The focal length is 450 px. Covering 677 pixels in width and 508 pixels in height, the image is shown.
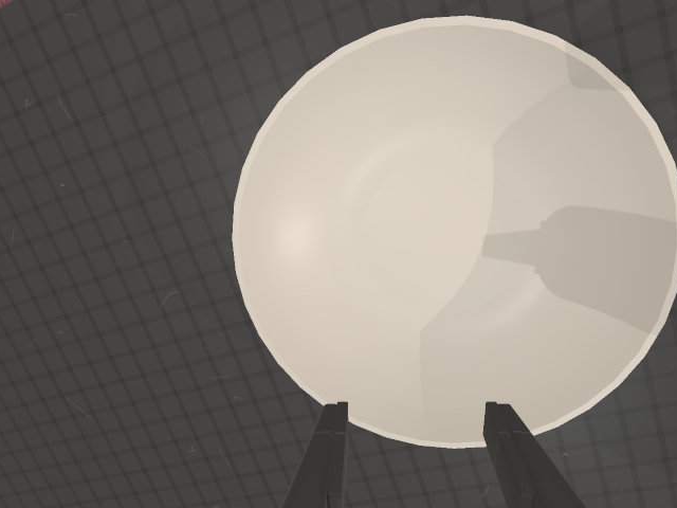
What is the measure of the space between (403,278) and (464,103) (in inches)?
3.54

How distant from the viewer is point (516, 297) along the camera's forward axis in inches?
8.58

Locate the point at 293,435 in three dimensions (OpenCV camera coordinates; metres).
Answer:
(-0.027, 0.112, 0.278)

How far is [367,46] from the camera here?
0.557 ft

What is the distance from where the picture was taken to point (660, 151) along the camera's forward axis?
0.155 m

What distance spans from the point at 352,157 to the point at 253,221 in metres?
0.056

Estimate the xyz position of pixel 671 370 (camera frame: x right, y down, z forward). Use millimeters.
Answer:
(168, 59, 214)

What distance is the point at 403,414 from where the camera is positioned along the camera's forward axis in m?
0.219

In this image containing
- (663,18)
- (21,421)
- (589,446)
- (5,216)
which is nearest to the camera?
(663,18)

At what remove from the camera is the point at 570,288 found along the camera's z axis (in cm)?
20.2

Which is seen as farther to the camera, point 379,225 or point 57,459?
point 57,459

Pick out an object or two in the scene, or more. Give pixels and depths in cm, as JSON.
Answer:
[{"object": "bowl", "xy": [458, 230], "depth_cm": 21.6}]

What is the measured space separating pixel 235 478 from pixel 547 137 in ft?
0.904

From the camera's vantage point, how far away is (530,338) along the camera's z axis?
213 mm

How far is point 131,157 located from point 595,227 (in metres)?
0.237

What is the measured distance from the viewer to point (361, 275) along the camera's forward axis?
0.234m

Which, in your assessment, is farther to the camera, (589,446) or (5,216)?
(5,216)

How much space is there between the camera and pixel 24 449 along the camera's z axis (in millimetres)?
334
